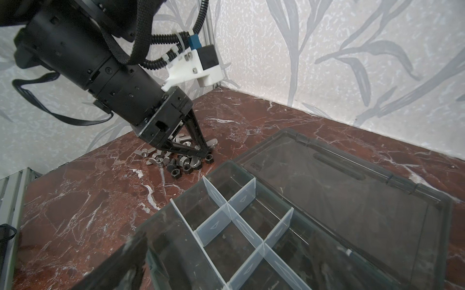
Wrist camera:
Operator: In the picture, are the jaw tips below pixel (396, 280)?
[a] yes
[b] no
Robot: [b] no
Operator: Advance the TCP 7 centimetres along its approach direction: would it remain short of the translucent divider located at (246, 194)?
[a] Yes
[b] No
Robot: [a] Yes
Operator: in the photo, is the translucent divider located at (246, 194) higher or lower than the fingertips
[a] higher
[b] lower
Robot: [a] higher
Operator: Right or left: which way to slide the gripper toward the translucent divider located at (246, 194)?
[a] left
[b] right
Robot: [b] right
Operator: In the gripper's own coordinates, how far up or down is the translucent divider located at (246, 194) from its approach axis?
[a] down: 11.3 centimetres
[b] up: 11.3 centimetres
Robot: [a] down: 11.3 centimetres
